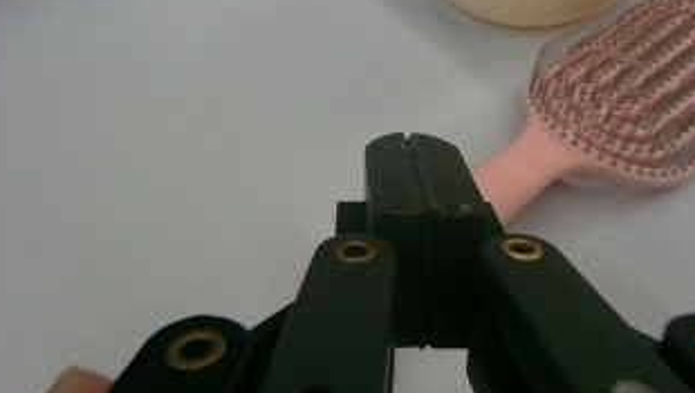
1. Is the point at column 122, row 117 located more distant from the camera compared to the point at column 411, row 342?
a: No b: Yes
b: Yes
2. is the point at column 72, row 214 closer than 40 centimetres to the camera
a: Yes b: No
a: Yes
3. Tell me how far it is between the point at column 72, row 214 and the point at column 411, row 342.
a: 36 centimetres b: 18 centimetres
b: 18 centimetres
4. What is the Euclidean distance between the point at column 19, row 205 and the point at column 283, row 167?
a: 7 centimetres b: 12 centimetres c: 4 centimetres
b: 12 centimetres
